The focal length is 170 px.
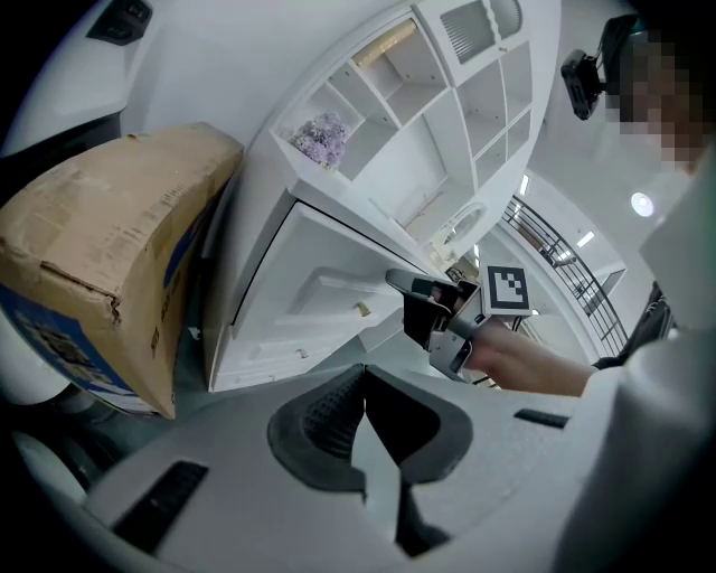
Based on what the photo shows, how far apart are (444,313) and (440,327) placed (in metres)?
0.023

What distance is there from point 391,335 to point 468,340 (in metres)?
0.988

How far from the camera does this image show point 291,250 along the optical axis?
15.9cm

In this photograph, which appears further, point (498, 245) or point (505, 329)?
point (498, 245)

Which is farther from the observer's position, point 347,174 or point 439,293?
point 347,174

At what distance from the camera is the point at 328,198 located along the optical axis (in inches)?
5.40

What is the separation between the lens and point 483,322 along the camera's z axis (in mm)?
156

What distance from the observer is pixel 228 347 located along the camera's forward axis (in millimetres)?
245

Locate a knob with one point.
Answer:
(361,307)

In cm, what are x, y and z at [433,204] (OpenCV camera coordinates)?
(45.7, -50.6, 95.2)

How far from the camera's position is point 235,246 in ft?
0.690

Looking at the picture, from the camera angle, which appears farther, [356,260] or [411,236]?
[411,236]

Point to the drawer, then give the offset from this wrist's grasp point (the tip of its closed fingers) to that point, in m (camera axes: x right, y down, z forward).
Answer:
(329, 292), offset (-0.054, -0.042, 0.138)

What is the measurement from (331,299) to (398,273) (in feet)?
0.368

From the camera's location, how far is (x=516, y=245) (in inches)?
123.30

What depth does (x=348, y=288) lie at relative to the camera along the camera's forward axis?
26.2 cm

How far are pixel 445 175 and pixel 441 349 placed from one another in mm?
1220

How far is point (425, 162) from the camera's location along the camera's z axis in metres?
0.817

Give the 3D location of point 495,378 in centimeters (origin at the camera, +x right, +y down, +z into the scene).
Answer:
(16.6, 11.6, 15.9)
